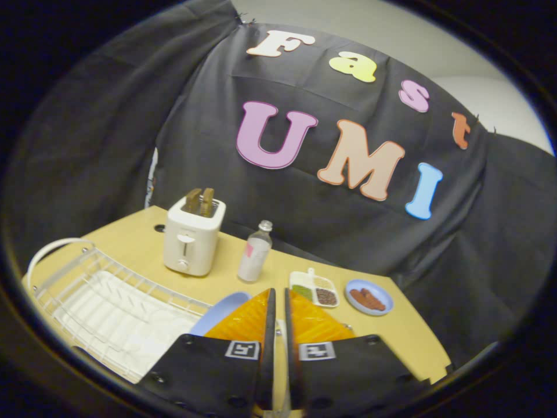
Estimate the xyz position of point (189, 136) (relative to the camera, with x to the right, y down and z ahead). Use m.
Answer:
(-0.408, -0.382, 0.740)

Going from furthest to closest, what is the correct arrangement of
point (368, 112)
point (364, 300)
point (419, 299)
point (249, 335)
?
point (419, 299) > point (368, 112) > point (364, 300) > point (249, 335)

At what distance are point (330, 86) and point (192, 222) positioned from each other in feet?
2.783

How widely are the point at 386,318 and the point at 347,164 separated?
0.707 meters

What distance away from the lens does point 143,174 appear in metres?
0.737

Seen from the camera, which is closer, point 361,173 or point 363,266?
point 361,173

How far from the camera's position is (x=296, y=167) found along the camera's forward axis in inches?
30.70

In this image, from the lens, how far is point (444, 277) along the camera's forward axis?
0.700 m

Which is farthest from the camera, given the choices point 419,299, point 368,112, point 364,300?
point 419,299

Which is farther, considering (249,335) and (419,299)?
(419,299)

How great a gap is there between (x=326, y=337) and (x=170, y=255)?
1.469 feet

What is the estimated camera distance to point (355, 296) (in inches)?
20.89

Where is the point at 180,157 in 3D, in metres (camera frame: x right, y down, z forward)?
(-0.452, -0.277, 0.767)

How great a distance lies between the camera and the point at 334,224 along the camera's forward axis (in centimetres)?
82.1

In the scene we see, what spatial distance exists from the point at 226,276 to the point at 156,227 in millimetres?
358

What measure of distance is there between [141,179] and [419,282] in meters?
1.642

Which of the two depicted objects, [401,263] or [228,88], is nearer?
[228,88]

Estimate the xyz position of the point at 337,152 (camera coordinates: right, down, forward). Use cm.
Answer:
(24.9, -27.8, 74.7)

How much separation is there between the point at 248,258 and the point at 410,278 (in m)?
0.912

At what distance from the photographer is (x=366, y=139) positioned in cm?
72.2

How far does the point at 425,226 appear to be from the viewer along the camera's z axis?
750 mm

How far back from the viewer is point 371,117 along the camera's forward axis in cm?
69.8

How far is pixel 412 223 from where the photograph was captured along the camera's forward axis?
77.6cm
